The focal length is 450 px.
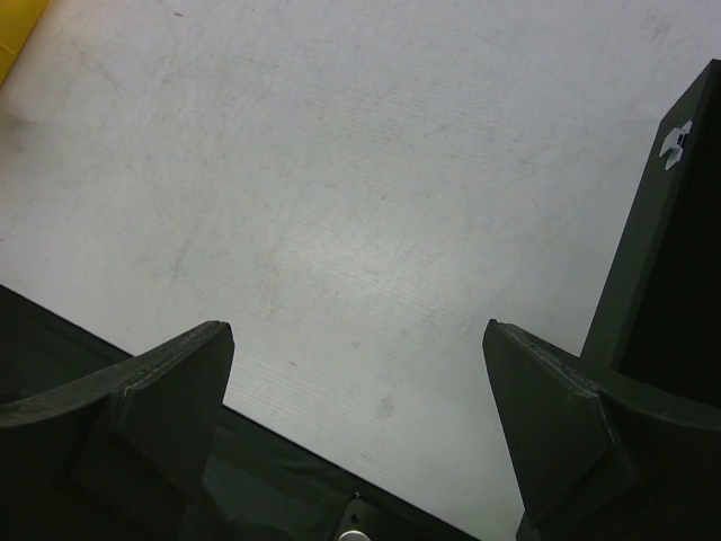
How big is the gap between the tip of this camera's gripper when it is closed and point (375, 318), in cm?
22.5

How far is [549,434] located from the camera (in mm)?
100

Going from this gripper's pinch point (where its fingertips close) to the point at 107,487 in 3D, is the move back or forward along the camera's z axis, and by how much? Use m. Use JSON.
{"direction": "back", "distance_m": 0.071}

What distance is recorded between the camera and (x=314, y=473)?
1.165ft

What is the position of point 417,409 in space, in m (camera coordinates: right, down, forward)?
(0.047, 0.111, 0.350)

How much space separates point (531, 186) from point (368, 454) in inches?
10.09

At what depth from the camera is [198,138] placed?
0.45 metres

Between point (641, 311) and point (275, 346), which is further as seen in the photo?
point (275, 346)

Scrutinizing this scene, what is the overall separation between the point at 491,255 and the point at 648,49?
0.740 ft

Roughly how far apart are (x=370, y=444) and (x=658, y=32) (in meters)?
0.42

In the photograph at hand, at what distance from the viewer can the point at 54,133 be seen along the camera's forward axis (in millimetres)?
485

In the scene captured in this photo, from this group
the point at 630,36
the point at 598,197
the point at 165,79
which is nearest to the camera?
the point at 598,197

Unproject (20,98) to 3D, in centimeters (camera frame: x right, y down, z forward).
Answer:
(-38.9, -19.6, 50.6)

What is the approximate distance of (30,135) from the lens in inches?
19.30

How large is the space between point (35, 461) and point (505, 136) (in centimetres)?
39.3

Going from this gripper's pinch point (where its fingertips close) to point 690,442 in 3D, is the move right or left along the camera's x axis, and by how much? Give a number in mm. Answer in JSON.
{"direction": "right", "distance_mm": 46}

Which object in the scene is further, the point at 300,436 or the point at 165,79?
the point at 165,79

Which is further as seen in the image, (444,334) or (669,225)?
(444,334)

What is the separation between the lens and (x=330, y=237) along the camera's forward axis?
0.40m

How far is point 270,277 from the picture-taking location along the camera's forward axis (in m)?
0.40

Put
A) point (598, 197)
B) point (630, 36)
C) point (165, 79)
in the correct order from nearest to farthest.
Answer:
point (598, 197) < point (630, 36) < point (165, 79)

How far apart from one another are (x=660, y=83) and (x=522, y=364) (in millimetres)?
374

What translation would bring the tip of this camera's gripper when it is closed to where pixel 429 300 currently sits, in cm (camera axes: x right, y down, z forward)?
(6.2, 0.7, 21.7)

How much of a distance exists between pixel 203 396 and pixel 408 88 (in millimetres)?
364

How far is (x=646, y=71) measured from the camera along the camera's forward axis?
372 millimetres

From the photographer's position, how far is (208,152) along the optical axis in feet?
1.44

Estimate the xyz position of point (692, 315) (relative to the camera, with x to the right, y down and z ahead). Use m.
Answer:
(0.212, 0.029, 0.278)
